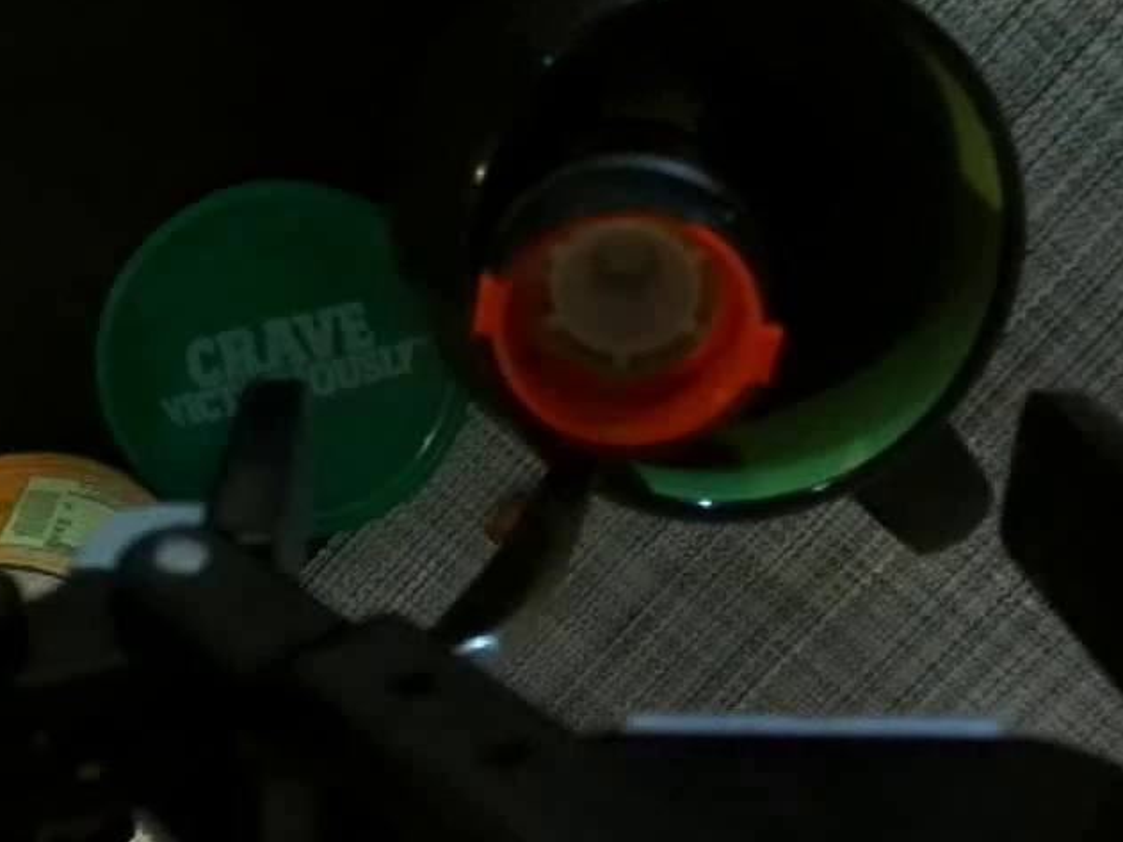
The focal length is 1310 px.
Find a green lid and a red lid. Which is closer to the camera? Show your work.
Green lid: at (260, 291), depth ≈ 31.6 cm
Red lid: at (623, 326), depth ≈ 19.7 cm
Compare the depths: 19.7 < 31.6
Answer: red lid
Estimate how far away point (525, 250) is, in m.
0.192
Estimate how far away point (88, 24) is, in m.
0.297
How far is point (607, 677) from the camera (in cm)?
36.0
